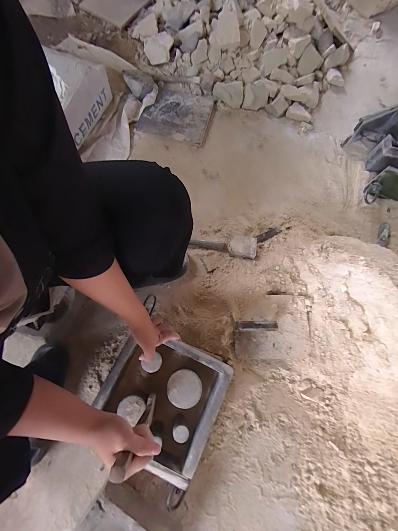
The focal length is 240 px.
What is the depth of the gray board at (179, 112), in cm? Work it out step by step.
Opposite edges: (142, 112), (208, 128)
True span ≈ 26.3 cm
Span in pixels = √((208 − 142)² + (128 − 112)²) = 68 px
Depth = focal length × true span ÷ span in pixels = 240 × 26.3 ÷ 68 = 92.8 cm
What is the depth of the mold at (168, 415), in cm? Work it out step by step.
Opposite edges: (226, 362), (167, 508)
True span ≈ 34.8 cm
Span in pixels = √((226 − 167)² + (508 − 362)²) = 157 px
Depth = focal length × true span ÷ span in pixels = 240 × 34.8 ÷ 157 = 53.2 cm
